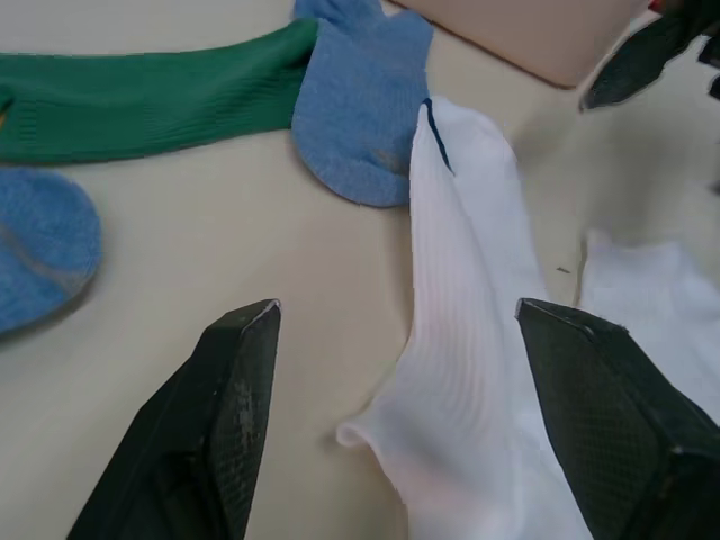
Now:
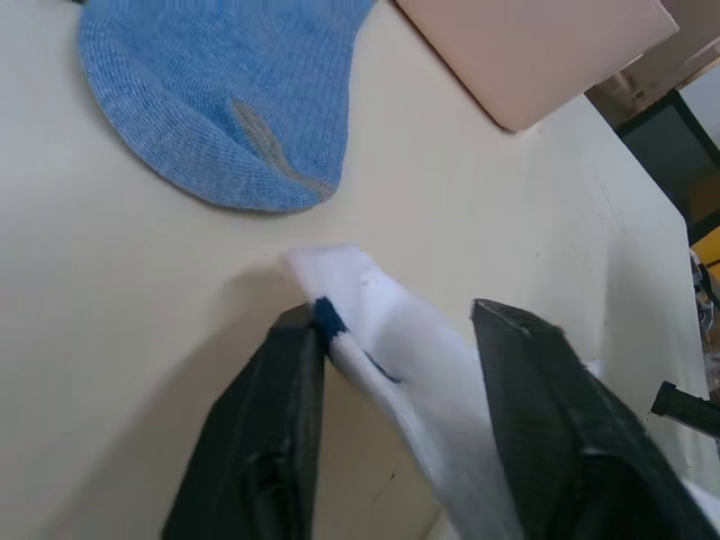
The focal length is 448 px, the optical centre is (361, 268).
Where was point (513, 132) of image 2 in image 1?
[573, 86]
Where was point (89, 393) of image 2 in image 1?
[355, 312]
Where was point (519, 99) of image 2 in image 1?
[563, 60]
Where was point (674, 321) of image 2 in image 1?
out of view
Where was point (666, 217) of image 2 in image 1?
out of view
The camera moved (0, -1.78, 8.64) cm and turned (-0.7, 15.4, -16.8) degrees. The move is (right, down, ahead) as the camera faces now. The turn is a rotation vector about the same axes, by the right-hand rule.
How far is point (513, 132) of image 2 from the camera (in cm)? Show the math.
Match in image 1: (573, 86)
Lens distortion: small
Corrected for the turn = (573, 86) rotated by (0.7, -15.4, 16.8) degrees = (480, 144)
Shift in x = 480 − 513 = -33 px
Pixels from centre = 480 − 361 = 119 px
Depth = (focal length × move right − pixels from centre × move ahead) ÷ shift = (448 × 0 − 119 × 8.64) ÷ (-33) = (0 − 1028.16) ÷ (-33) = -1028.16 ÷ (-33) = 31.2 cm
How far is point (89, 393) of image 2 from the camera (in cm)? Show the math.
Match in image 1: (355, 312)
Lens distortion: small
Corrected for the turn = (355, 312) rotated by (0.7, -15.4, 16.8) degrees = (220, 286)
Shift in x = 220 − 89 = 131 px
Pixels from centre = 220 − 361 = -141 px
Depth = (focal length × move right − pixels from centre × move ahead) ÷ shift = (448 × 0 − (-141) × 8.64) ÷ 131 = (0 − (-1218.24)) ÷ 131 = 1218.24 ÷ 131 = 9.3 cm
